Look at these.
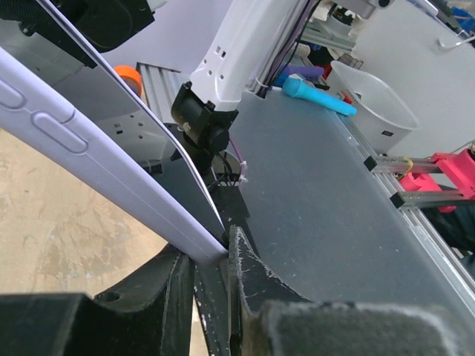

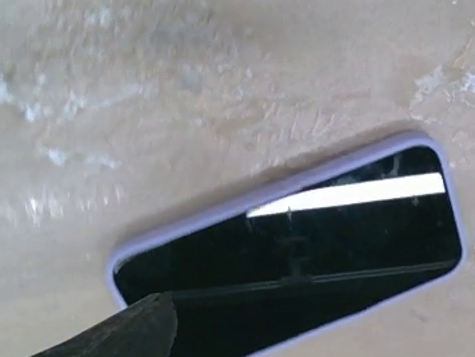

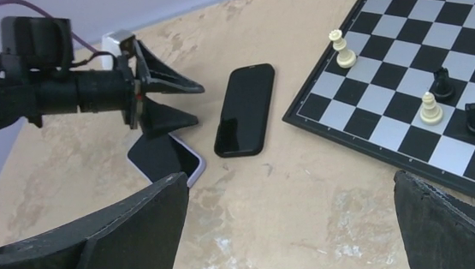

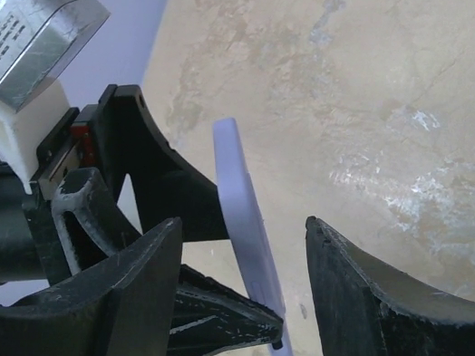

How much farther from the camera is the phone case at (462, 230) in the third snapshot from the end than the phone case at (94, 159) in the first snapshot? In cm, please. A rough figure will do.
18 cm.

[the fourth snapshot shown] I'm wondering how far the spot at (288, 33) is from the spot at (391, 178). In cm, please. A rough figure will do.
22 cm.

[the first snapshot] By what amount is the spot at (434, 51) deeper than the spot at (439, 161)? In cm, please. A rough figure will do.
137 cm.

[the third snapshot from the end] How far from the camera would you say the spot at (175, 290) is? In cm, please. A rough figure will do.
25 cm.

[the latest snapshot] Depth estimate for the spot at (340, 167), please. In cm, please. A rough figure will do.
38 cm.

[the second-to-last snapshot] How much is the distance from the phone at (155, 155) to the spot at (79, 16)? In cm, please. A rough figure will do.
47 cm.

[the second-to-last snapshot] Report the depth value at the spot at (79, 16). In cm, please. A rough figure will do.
88 cm.

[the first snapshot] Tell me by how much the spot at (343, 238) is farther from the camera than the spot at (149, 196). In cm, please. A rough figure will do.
49 cm.

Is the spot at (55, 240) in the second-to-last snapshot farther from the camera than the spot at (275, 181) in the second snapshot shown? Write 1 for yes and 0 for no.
0

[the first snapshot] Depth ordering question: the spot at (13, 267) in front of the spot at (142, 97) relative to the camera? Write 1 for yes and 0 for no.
1

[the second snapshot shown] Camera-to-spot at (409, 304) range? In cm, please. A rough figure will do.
28 cm.

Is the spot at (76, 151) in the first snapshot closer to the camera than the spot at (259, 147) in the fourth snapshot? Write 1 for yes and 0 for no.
1

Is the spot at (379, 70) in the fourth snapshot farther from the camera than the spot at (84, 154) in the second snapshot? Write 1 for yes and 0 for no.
1

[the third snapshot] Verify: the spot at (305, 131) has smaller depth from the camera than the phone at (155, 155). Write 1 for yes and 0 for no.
1

